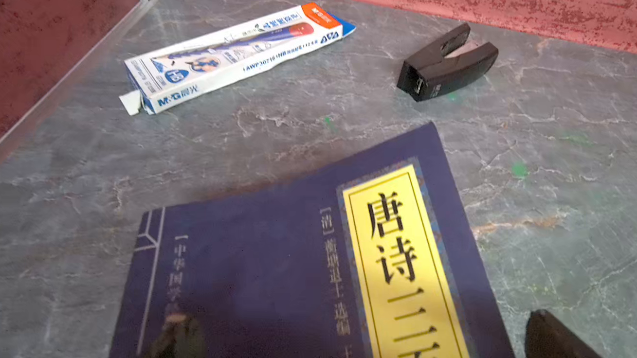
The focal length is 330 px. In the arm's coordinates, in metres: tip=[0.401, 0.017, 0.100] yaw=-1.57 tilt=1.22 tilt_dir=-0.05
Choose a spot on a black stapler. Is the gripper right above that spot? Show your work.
Black stapler: at (447, 65)
Where the gripper would land: (357, 344)
Offset right in the image: about 0.082 m
Offset up in the image: about 0.217 m
Image right, in the arm's axes = (cos(yaw), sin(yaw)) = (cos(-1.57), sin(-1.57)) = (0.001, -1.000)
Image up, in the arm's axes = (-sin(yaw), cos(yaw)) = (1.000, 0.001)
Move = offset right * image right + offset up * image up = 0.082 * (0.001, -1.000) + 0.217 * (1.000, 0.001) = (0.217, -0.082) m
Goal = tip + move = (0.401, 0.017) + (0.217, -0.082) = (0.618, -0.065) m
Distance to move = sqrt(0.217^2 + (-0.082)^2) = 0.232 m
Lined up (within 0.02 m)? 0.232 >= 0.02, so no
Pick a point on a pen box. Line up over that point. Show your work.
Pen box: at (234, 60)
Where the gripper would land: (357, 344)
Offset right in the image: about -0.099 m
Offset up in the image: about 0.204 m
Image right, in the arm's axes = (cos(yaw), sin(yaw)) = (cos(-1.57), sin(-1.57)) = (0.001, -1.000)
Image up, in the arm's axes = (-sin(yaw), cos(yaw)) = (1.000, 0.001)
Move = offset right * image right + offset up * image up = -0.099 * (0.001, -1.000) + 0.204 * (1.000, 0.001) = (0.204, 0.099) m
Goal = tip + move = (0.401, 0.017) + (0.204, 0.099) = (0.605, 0.116) m
Distance to move = sqrt(0.204^2 + 0.099^2) = 0.227 m
Lined up to begin with (within 0.02 m)? 0.227 >= 0.02, so no
